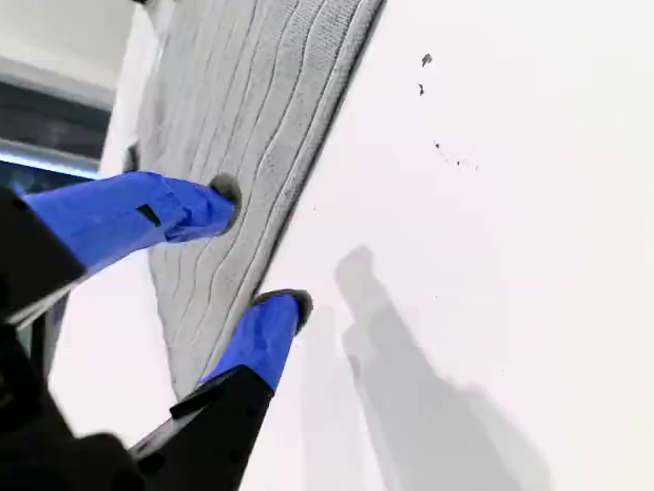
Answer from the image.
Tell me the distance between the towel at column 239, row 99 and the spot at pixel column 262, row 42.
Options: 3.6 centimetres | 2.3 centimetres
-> 3.6 centimetres
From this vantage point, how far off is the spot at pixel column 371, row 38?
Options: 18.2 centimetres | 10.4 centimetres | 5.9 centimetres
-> 18.2 centimetres
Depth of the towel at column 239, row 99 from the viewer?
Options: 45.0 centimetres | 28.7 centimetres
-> 28.7 centimetres
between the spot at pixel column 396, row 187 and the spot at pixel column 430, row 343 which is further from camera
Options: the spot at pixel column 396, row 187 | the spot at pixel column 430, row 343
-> the spot at pixel column 396, row 187
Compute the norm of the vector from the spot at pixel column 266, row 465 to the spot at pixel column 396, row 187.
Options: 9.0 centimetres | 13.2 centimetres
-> 13.2 centimetres
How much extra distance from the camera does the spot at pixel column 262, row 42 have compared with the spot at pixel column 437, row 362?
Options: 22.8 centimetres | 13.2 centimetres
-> 13.2 centimetres
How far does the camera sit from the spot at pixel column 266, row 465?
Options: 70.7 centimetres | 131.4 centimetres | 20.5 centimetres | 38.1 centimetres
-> 20.5 centimetres
